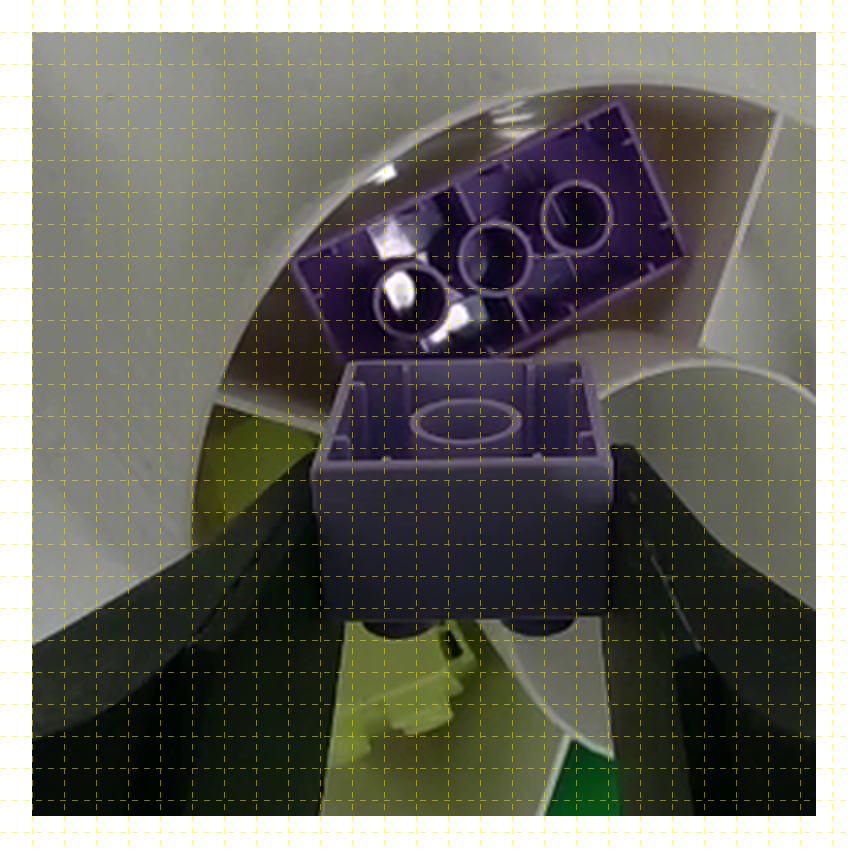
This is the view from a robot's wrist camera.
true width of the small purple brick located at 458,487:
3 centimeters.
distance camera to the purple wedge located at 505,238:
19 centimeters.
